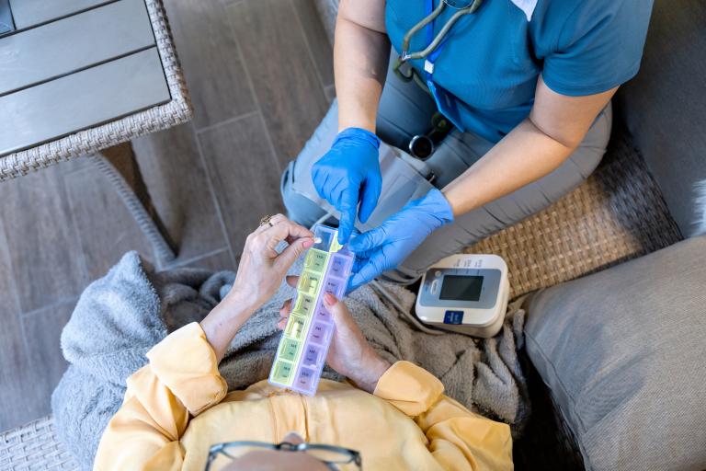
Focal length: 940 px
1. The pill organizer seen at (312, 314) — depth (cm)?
Around 121.5 cm
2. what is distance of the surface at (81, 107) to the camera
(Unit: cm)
Around 134.1 cm
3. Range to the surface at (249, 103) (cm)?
Around 187.8 cm
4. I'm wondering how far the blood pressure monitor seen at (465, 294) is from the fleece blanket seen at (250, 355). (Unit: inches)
Around 13.1 in
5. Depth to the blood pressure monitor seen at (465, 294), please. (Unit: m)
Around 1.400 m
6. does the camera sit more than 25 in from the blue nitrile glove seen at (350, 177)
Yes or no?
Yes
